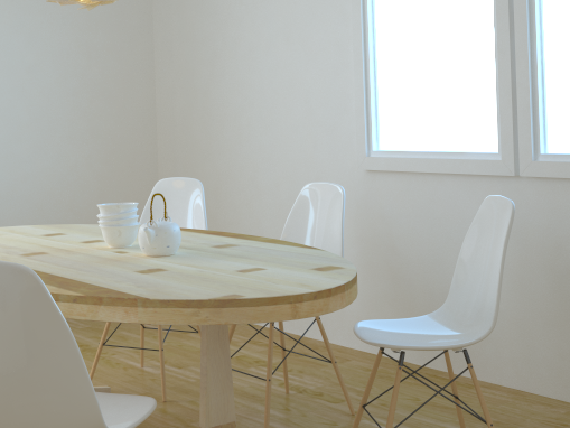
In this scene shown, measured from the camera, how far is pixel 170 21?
19.9 feet

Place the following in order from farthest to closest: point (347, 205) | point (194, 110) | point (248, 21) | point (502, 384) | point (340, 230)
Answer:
point (194, 110) → point (248, 21) → point (347, 205) → point (502, 384) → point (340, 230)

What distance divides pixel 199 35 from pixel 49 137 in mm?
1080

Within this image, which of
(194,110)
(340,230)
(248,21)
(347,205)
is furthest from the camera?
(194,110)

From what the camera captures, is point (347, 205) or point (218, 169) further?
point (218, 169)

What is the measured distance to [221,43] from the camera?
568cm

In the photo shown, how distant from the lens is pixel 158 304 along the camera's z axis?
262 centimetres

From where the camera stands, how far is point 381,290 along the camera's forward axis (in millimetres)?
4867

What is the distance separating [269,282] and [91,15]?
142 inches

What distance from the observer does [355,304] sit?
5.02 metres

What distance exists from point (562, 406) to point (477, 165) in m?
1.02

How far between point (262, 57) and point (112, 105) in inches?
46.4

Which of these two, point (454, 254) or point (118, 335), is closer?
point (454, 254)

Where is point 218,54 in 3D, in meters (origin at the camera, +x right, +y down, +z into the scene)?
(-0.38, -0.93, 5.71)

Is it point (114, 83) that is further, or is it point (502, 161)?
point (114, 83)

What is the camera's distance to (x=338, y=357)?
16.1ft

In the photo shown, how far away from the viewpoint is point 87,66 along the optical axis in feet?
19.5

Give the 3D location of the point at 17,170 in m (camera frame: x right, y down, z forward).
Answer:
(-1.56, -0.25, 5.70)

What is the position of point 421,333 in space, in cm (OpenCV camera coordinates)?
(45, 39, 338)

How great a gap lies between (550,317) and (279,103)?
6.27 feet

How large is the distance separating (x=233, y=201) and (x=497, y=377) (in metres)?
1.96

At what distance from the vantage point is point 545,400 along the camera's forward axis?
163 inches

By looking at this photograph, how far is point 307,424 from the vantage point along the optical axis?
12.8 feet
